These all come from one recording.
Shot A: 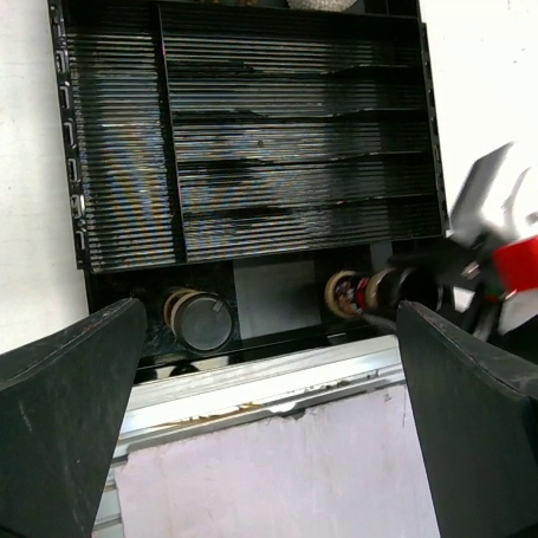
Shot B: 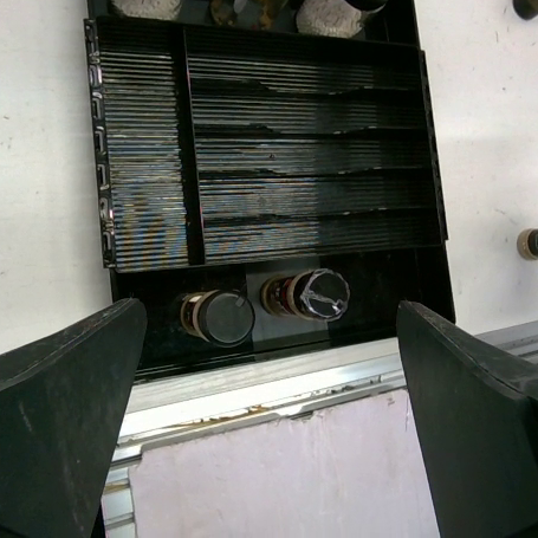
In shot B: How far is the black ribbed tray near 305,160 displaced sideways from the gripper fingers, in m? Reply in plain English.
Looks like 0.024m to the right.

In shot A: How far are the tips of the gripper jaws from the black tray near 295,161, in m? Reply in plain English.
approx 0.311m

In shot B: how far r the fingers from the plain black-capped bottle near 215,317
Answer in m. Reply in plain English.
Roughly 0.184m.

